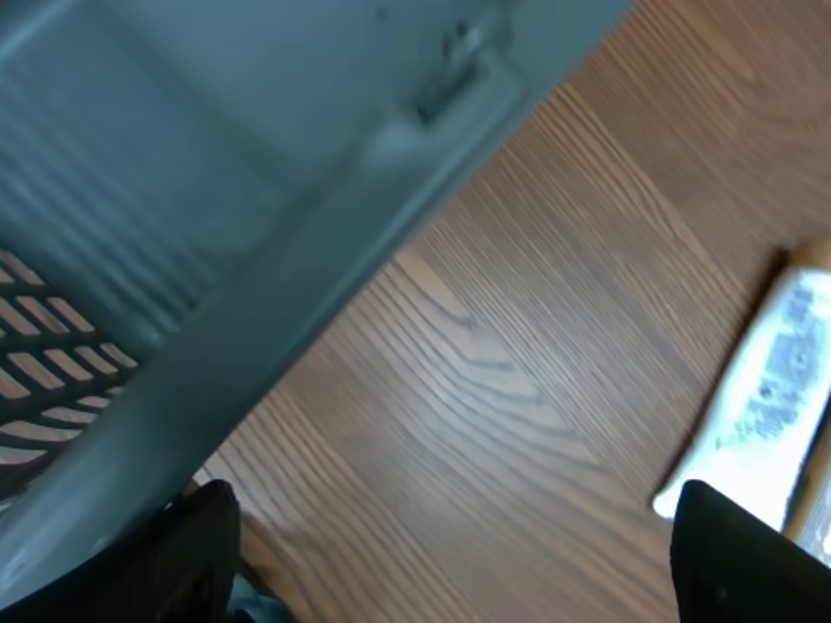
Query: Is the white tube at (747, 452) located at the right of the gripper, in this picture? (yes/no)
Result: yes
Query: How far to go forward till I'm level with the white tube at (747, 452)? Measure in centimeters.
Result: The fingertips would draw even with the white tube at (747, 452) after a forward move of 21.0 cm.
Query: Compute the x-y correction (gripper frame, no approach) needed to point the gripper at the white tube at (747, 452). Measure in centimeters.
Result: To center the white tube at (747, 452) on the tool axis, the gripper moves 19.1 cm to the right and 16.4 cm down.
